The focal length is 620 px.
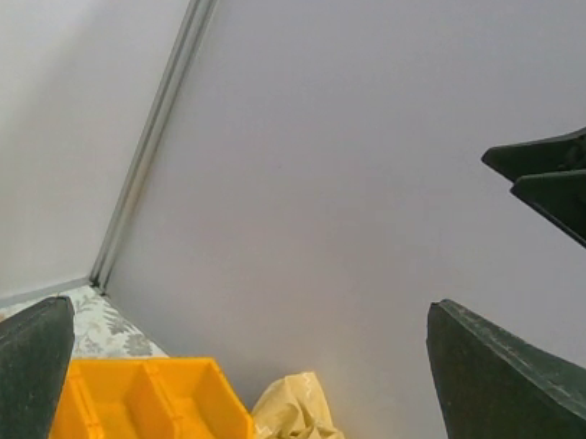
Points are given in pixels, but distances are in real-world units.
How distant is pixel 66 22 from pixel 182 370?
53.5 centimetres

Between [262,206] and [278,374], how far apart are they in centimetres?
29.0

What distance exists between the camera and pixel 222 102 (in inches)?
41.65

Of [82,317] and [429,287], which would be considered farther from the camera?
[82,317]

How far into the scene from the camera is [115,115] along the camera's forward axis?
1.034 metres

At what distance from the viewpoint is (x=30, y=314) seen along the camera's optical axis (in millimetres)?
122

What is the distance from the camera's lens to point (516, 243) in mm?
867

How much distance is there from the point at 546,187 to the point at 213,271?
2.478 feet

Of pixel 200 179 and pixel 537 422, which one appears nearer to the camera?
pixel 537 422

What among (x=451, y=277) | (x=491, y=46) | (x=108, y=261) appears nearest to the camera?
(x=491, y=46)

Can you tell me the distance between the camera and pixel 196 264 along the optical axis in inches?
43.93

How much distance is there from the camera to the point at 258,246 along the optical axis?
1.054m

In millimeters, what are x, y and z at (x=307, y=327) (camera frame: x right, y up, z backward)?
(22, -179, -1027)

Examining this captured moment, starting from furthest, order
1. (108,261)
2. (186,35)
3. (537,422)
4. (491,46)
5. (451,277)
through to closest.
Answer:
(108,261)
(186,35)
(451,277)
(491,46)
(537,422)

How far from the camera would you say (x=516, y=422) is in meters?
0.100

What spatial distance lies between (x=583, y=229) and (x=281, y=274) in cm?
66.1

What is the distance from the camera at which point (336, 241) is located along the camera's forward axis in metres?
0.989

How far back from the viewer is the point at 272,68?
1008 mm

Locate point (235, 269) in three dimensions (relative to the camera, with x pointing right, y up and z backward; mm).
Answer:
(-102, -88, -1078)

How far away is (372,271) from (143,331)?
0.463 meters

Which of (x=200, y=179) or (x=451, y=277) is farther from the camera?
(x=200, y=179)

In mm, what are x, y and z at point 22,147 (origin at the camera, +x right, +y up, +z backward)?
(-403, 107, -898)

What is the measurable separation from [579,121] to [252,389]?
670mm
